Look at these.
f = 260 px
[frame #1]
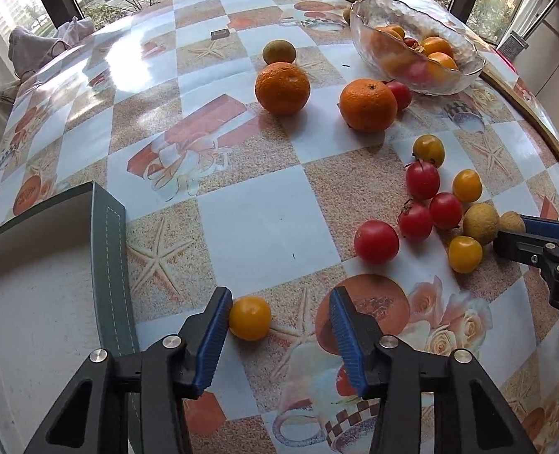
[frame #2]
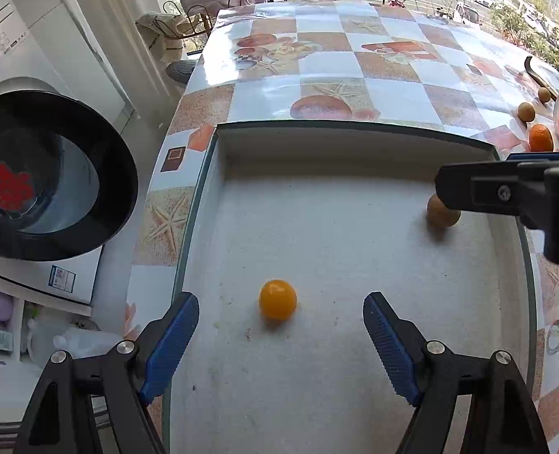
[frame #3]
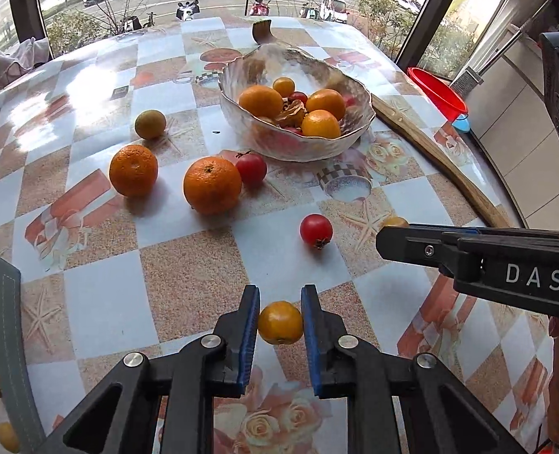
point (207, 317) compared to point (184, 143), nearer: point (207, 317)
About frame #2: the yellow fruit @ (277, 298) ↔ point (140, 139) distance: 118.6 centimetres
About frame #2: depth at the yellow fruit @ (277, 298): 12.8 centimetres
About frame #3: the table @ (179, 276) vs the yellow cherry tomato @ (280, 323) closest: the yellow cherry tomato
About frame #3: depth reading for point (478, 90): 100.0 centimetres
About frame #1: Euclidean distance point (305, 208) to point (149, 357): 10.8 centimetres
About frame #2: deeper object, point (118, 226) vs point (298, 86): point (118, 226)
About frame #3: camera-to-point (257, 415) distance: 12.1 centimetres
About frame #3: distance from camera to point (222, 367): 7.0 centimetres
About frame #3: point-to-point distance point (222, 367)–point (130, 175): 13.6 centimetres
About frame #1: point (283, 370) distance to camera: 11.4 centimetres
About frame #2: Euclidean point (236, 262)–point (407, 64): 28.5 centimetres
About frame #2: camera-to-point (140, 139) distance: 101.9 centimetres
